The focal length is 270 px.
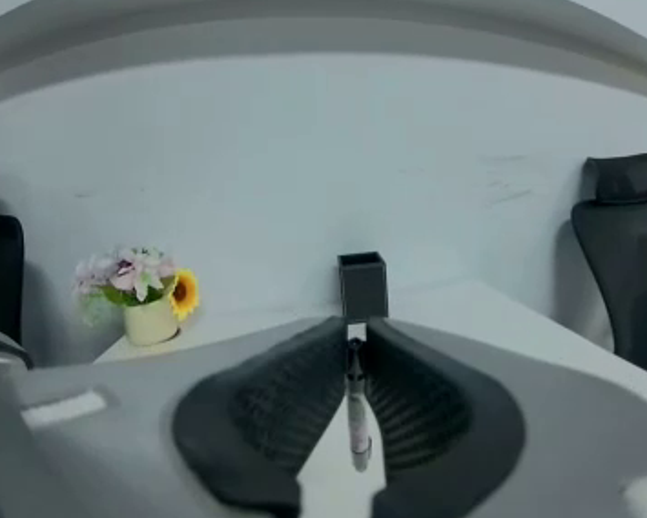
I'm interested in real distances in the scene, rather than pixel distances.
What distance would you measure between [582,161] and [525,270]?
0.42 m

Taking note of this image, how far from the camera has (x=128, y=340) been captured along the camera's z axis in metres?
0.51

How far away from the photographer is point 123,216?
21.82 inches

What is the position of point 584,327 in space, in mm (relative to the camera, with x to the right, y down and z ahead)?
(952, 326, 803)

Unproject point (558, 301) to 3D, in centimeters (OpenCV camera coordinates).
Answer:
(75.4, 18.8, 74.2)

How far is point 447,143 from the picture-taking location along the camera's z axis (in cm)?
56.2

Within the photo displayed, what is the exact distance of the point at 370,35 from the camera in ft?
1.57

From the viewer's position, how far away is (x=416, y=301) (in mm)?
589

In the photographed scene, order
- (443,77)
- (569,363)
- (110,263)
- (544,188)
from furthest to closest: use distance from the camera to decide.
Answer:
(544,188) > (443,77) > (110,263) > (569,363)

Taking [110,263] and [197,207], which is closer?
[110,263]

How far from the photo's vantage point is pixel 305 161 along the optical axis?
0.55 meters

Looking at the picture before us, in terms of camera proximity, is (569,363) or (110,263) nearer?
(569,363)

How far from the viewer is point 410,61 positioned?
0.50 meters

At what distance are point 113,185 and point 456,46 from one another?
887 mm

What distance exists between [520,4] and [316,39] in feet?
1.87

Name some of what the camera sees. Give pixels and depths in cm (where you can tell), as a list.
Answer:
- thin dark pen (356, 420)
- black square pen holder (359, 285): 52.0 cm

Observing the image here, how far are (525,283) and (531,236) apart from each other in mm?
142

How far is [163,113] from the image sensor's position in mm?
498
